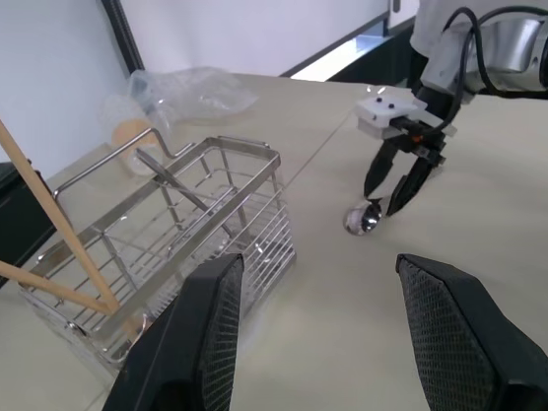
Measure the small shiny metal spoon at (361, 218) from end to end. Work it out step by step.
Physical size ≈ 4.2 cm
Opposite edges: (349, 231), (376, 204)
Size in pixels = √((376 − 349)² + (231 − 204)²) = 38 px
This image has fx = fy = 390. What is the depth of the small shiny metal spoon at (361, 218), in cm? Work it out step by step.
Distance = focal length × physical size / size in pixels = 390 × 4.2 / 38 = 43.1 cm
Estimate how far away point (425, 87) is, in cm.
37.5
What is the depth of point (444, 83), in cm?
35.6
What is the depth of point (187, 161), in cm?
33.8
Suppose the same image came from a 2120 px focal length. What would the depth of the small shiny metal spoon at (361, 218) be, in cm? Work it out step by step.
Distance = focal length × physical size / size in pixels = 2120 × 4.2 / 38 = 234.3 cm
